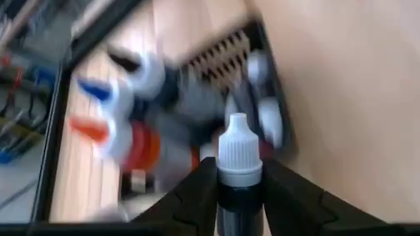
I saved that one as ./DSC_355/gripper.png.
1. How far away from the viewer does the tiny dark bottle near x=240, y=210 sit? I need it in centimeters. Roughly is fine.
9 centimetres
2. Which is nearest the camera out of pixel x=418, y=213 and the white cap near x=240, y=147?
The white cap near x=240, y=147
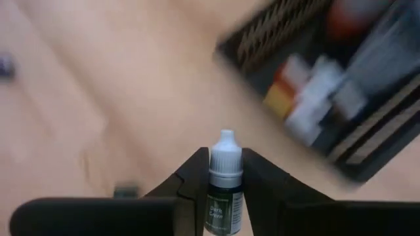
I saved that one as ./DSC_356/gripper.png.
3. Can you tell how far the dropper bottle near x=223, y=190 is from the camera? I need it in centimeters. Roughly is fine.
10 centimetres
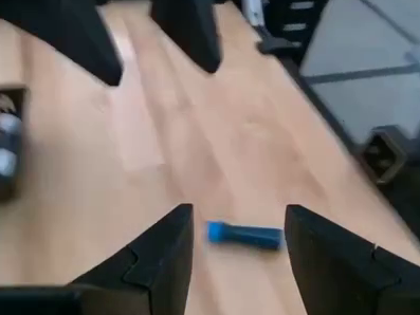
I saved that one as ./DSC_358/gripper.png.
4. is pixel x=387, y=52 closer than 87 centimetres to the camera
No
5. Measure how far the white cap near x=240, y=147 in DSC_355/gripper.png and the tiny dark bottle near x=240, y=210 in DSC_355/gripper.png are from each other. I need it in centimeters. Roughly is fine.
2 centimetres
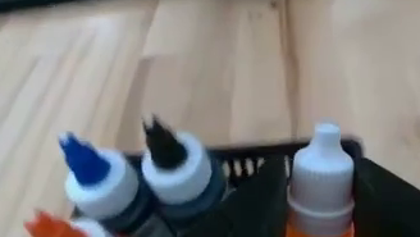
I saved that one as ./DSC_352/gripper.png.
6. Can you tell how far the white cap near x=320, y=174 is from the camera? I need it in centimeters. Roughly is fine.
9 centimetres
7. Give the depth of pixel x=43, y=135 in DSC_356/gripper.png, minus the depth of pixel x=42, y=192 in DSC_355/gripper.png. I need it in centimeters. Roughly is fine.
-21 centimetres
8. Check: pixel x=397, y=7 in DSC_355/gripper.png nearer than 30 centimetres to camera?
Yes
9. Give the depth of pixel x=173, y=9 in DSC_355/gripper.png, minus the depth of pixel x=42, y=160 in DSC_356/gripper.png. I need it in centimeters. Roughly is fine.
19 centimetres
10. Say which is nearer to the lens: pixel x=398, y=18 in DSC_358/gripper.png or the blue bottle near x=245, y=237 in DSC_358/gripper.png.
The blue bottle near x=245, y=237 in DSC_358/gripper.png
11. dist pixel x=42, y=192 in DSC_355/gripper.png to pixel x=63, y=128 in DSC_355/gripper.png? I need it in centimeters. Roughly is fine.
12 centimetres
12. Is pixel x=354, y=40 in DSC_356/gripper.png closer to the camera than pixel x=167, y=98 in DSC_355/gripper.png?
Yes
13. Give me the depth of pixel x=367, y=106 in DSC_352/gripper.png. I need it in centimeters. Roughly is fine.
29 centimetres
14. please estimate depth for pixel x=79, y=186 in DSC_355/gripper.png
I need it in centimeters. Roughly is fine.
38 centimetres
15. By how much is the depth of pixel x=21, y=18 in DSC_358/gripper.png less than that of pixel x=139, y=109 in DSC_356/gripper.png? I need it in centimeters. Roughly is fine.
5 centimetres
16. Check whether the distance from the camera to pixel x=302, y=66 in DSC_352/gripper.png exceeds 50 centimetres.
No
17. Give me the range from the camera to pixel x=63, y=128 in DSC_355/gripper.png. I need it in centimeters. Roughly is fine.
49 centimetres
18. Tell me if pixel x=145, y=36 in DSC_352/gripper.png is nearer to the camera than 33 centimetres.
No
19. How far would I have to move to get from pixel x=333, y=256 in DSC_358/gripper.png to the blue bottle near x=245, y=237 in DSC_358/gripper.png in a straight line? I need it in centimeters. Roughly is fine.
22 centimetres
